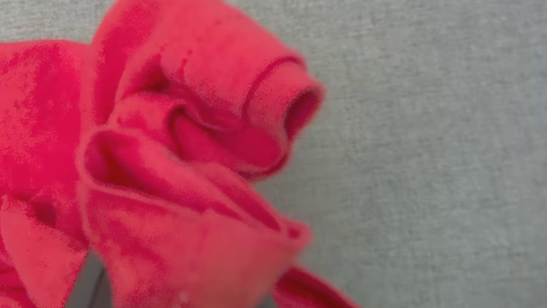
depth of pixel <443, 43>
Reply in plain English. Roughly 0.163 m.
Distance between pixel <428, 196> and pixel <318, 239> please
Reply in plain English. roughly 0.038 m
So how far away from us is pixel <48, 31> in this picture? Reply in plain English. Somewhere near 0.143 m.
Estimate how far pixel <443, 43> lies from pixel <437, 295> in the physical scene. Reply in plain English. It comes to 0.082 m.
